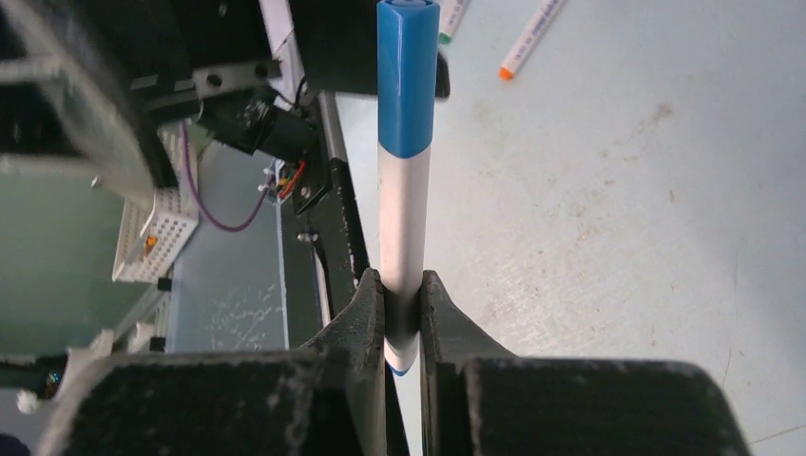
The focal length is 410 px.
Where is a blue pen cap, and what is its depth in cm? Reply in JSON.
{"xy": [395, 38], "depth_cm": 7.9}
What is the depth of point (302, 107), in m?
0.578
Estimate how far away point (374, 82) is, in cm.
14.6
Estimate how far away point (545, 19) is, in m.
0.329
